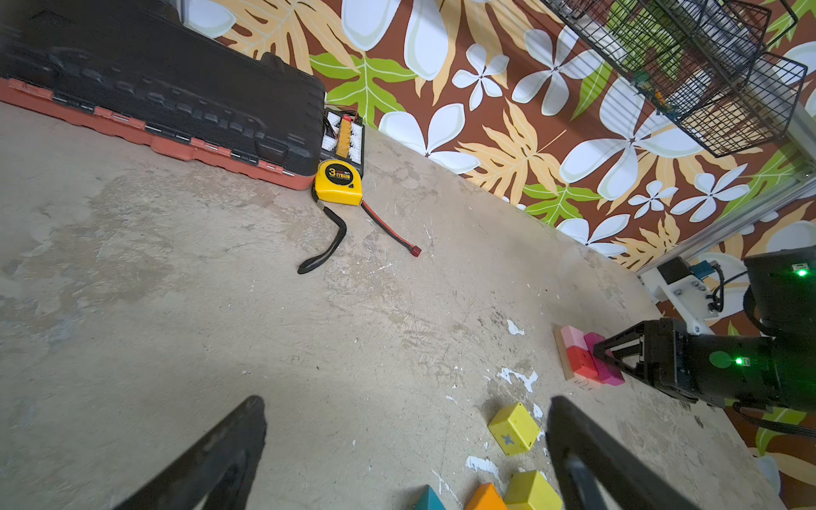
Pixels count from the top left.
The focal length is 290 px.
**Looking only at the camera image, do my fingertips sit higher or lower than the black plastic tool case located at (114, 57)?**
lower

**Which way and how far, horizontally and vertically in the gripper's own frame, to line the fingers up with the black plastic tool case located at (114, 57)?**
25.0 centimeters to the left; 11.8 centimeters up

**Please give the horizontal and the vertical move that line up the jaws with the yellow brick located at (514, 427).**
10.2 centimeters to the right; 16.6 centimeters down

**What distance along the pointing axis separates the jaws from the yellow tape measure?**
around 28.7 centimeters

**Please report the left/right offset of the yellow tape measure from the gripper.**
7.9 centimeters to the left

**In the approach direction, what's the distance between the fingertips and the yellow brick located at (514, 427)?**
around 10.5 centimeters

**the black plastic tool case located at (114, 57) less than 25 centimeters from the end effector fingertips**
no

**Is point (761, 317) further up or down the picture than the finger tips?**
up

